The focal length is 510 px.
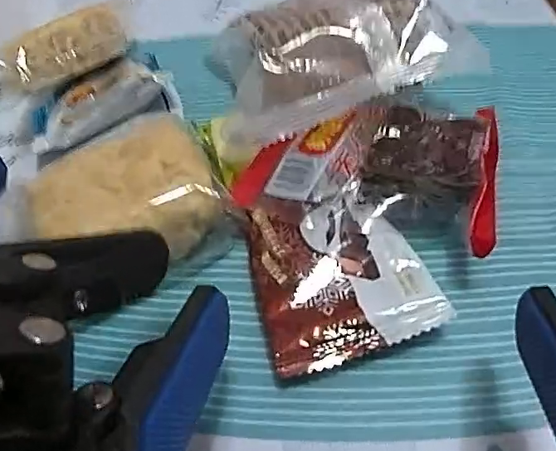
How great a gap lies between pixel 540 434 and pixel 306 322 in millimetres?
76

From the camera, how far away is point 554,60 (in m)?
0.231

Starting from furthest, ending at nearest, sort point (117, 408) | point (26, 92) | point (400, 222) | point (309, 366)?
point (26, 92), point (400, 222), point (309, 366), point (117, 408)

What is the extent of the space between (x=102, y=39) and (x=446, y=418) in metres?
0.209

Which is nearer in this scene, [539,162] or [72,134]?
[539,162]

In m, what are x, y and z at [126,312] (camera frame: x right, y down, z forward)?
(-0.054, 0.031, 0.172)

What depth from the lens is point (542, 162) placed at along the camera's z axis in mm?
187

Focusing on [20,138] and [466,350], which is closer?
[466,350]

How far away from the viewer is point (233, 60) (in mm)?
242

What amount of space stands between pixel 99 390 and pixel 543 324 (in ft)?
0.287

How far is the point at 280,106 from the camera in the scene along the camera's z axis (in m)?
0.172

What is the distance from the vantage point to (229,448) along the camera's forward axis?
13.7 cm

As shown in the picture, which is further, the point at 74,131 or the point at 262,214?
the point at 74,131

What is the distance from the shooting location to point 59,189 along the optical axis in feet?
0.570

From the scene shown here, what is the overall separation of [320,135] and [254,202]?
34 mm

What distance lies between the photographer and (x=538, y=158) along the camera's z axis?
188mm

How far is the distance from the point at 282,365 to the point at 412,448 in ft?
0.141

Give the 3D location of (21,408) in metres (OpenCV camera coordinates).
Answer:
(-0.043, 0.031, 0.072)

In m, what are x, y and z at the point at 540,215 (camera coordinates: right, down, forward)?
(0.097, -0.002, 0.171)

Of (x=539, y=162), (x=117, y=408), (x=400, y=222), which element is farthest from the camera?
(x=539, y=162)

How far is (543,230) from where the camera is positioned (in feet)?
0.544

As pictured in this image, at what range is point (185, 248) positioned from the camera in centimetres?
16.7

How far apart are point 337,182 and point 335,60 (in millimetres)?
43
